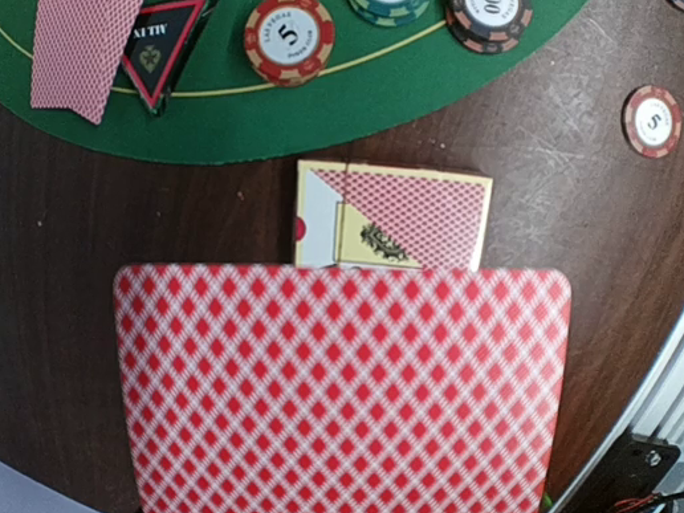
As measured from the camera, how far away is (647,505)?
26.9 centimetres

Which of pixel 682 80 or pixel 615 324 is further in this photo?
pixel 615 324

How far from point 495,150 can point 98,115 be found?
205mm

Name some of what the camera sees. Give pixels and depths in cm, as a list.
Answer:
- black triangle marker (165, 49): 19.2 cm
- card box (394, 216): 20.5 cm

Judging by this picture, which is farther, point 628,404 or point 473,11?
point 628,404

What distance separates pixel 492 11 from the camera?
0.18 metres

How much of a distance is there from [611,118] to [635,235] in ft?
0.22

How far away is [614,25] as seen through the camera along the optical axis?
184 mm

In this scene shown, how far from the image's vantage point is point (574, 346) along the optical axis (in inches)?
9.61

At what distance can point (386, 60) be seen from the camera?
20.0 cm

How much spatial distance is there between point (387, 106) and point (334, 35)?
4.3 centimetres

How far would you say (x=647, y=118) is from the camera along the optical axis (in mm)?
196

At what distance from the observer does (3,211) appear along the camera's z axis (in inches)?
9.38

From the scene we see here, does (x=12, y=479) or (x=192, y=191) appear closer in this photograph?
(x=192, y=191)

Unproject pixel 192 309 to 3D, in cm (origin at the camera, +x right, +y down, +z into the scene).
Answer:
(-1.9, 0.7, 5.6)

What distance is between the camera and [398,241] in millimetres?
209

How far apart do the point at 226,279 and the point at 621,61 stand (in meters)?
0.24

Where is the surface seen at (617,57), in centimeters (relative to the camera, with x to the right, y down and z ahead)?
(14.5, -10.6, 19.0)
